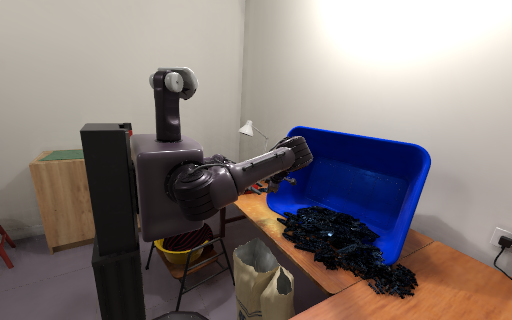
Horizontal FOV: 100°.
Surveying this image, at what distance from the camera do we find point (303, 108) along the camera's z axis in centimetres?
186.8

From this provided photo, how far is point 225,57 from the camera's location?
8.289 feet

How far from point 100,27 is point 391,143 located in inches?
95.41

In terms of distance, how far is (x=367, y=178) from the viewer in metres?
1.253

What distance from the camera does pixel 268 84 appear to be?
7.406 ft

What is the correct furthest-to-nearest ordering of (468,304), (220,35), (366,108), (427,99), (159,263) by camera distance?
(220,35), (159,263), (366,108), (427,99), (468,304)

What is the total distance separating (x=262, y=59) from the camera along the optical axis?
7.561 ft

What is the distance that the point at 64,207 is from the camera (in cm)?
174.2

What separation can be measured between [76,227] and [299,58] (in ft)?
7.810

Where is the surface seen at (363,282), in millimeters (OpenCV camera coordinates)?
(406, 462, 813)

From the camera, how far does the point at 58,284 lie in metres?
1.537

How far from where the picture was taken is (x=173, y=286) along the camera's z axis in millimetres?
1580

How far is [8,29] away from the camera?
63.54 inches

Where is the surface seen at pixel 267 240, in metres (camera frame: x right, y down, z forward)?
(0.115, 0.808, 2.163)

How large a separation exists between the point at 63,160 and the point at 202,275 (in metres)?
1.415

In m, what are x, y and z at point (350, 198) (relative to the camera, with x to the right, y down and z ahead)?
(0.566, 0.231, 1.290)

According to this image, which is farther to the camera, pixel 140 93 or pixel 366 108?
pixel 140 93

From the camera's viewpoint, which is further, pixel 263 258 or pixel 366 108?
pixel 366 108

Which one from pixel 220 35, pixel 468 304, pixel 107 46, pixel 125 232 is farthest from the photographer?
pixel 220 35

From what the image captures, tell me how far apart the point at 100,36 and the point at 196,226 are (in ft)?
7.052

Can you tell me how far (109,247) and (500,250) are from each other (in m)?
1.533

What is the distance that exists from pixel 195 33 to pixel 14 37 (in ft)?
4.665
